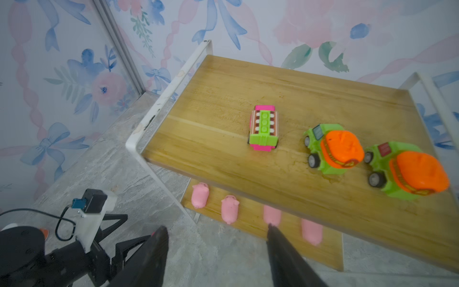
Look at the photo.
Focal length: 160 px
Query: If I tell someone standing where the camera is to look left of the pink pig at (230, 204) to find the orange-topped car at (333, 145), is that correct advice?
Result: no
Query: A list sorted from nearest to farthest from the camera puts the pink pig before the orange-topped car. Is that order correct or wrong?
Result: wrong
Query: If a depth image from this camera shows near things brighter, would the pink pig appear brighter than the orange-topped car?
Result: no
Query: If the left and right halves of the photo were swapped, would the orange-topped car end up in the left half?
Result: yes
